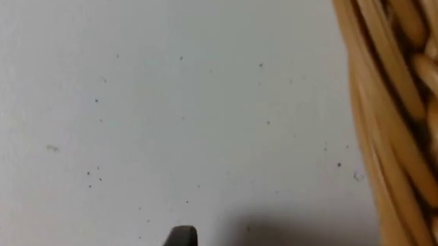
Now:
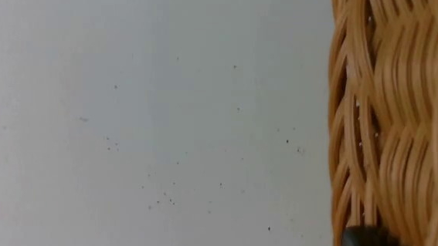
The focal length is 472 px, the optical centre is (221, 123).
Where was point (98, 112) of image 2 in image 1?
[75, 147]
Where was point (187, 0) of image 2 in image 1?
out of view
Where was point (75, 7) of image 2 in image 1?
[33, 2]
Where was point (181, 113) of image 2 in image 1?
[189, 141]
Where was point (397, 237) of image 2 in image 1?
on the gripper
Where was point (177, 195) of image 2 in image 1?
out of view
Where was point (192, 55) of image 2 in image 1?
[201, 59]
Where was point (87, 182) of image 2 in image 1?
[66, 243]
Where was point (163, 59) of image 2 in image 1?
[160, 68]
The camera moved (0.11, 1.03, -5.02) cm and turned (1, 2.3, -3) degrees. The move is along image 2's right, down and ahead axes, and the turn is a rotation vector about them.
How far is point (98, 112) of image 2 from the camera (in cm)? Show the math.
Same point in image 1: (75, 147)
Lens distortion: small
Without the rotation = (75, 147) rotated by (-1, -2.3, 3) degrees = (53, 147)
Shift in x = 53 - 98 = -45 px
Pixels from centre = 53 - 221 = -168 px
Depth = (focal length × move right - pixels from centre × move ahead) / shift = (472 × 0.11 - (-168) × (-5.02)) / (-45) = (51.92 - 843.36) / (-45) = -791.44 / (-45) = 17.6 cm
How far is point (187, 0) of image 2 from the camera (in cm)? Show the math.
Same point in image 1: out of view, so can't triangulate
Depth by eye ≈ 17.4 cm
